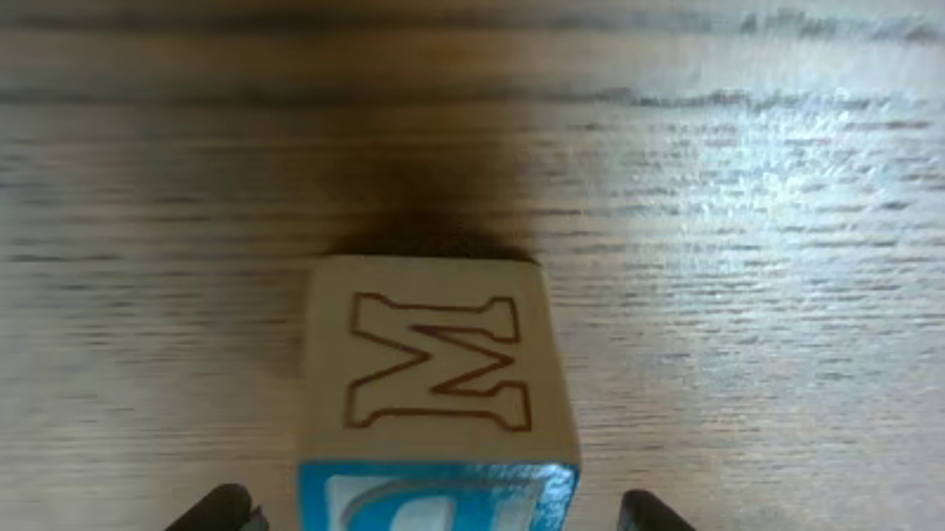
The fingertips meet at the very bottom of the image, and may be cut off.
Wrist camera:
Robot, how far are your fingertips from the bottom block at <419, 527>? 1.0 centimetres
